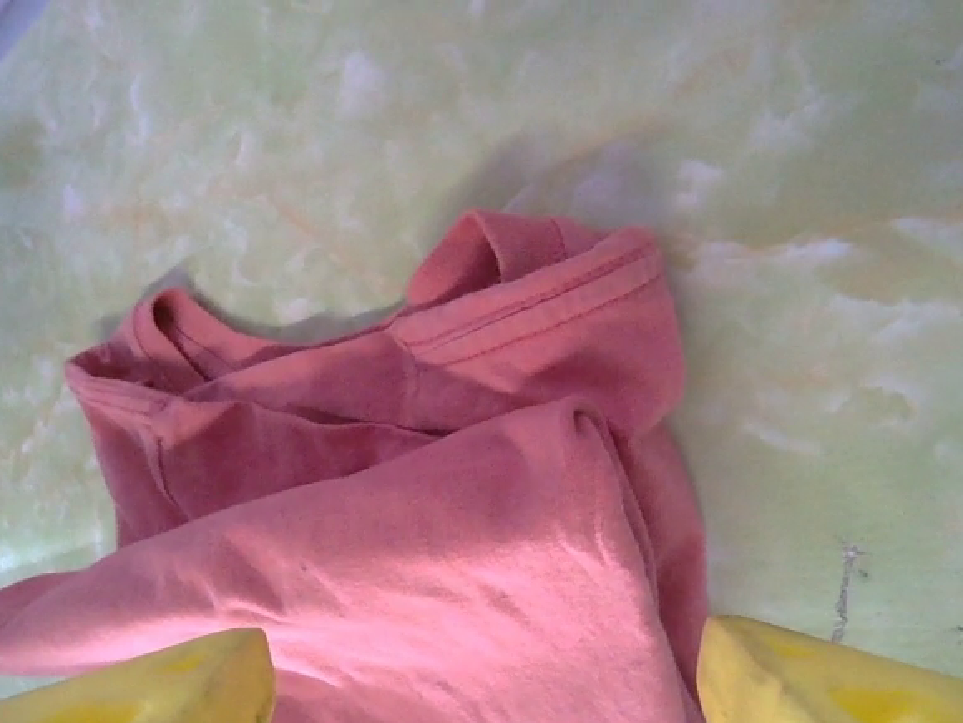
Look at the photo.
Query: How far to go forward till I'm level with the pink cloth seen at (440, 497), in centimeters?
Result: 6.7 centimeters
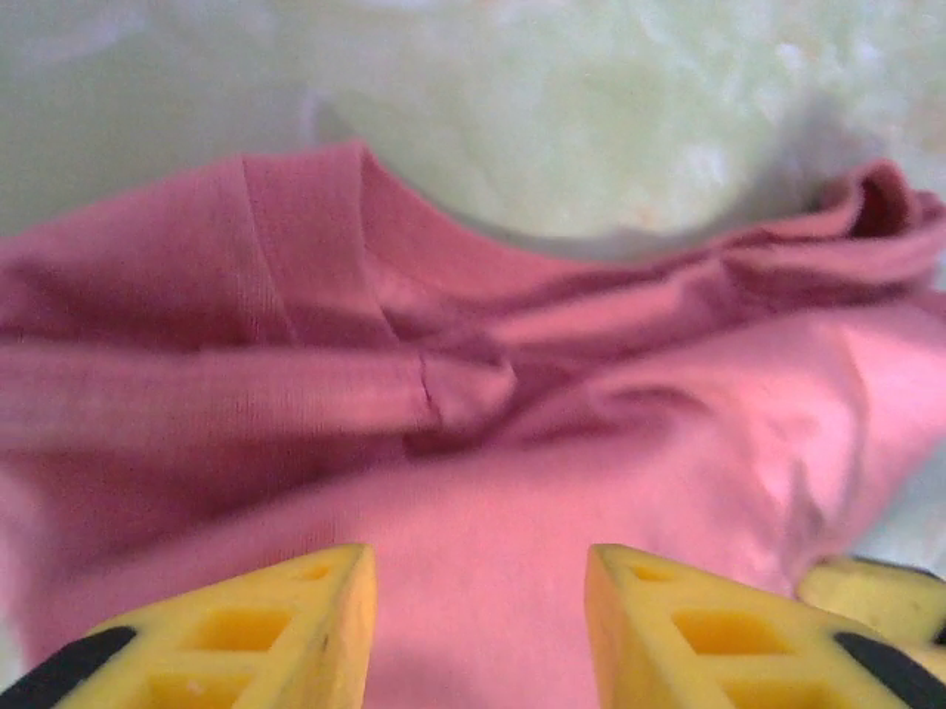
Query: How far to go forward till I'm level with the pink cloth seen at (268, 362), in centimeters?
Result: 2.3 centimeters
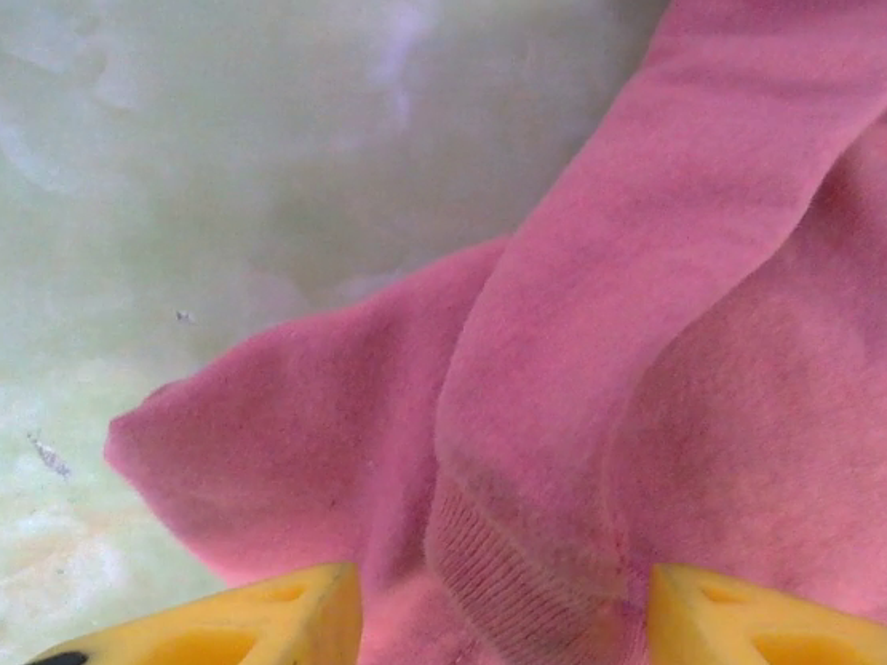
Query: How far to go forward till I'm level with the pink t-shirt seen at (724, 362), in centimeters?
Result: 2.8 centimeters
